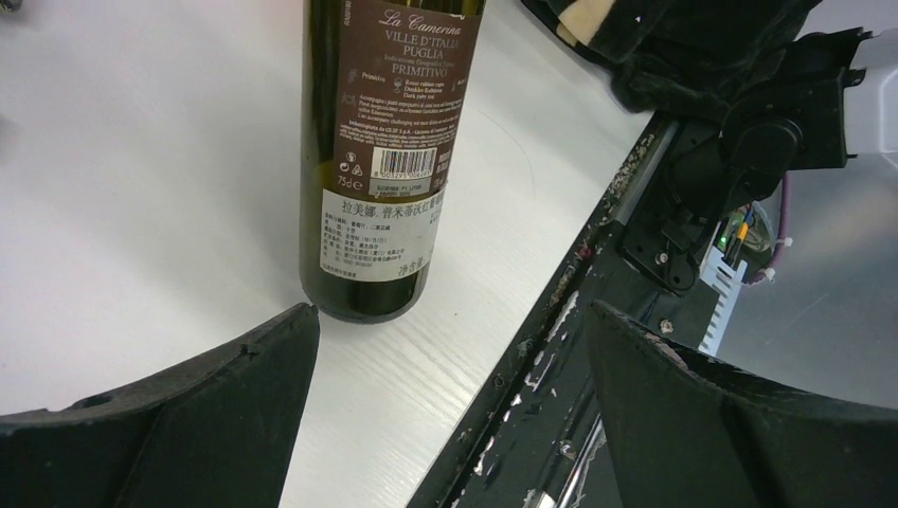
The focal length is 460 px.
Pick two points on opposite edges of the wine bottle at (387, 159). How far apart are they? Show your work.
Physical size ~ 6.6 cm
Opposite edges: (302, 157), (449, 162)
Apparent size = sqrt((449 - 302)**2 + (162 - 157)**2) = 147 px
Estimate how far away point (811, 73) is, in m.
0.276
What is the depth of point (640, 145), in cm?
41.7
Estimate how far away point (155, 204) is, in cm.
27.4
